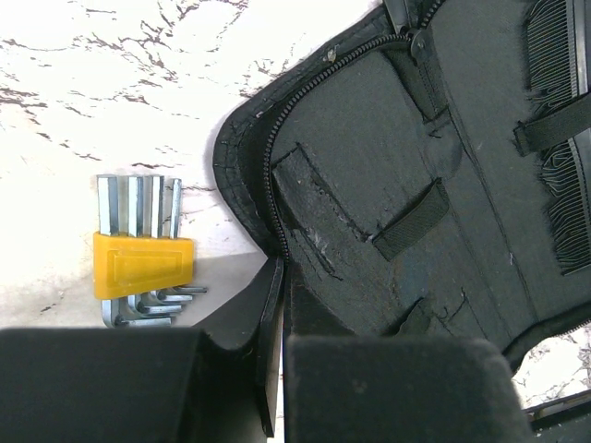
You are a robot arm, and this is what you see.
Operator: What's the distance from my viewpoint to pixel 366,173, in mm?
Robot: Roughly 158 millimetres.
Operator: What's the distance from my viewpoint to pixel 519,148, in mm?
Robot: Roughly 179 millimetres.
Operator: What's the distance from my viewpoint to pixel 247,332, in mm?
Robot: Roughly 76 millimetres.
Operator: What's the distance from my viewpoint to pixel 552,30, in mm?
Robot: Roughly 160 millimetres.
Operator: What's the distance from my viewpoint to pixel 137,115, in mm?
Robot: Roughly 122 millimetres.
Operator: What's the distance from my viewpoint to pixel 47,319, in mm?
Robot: Roughly 127 millimetres.
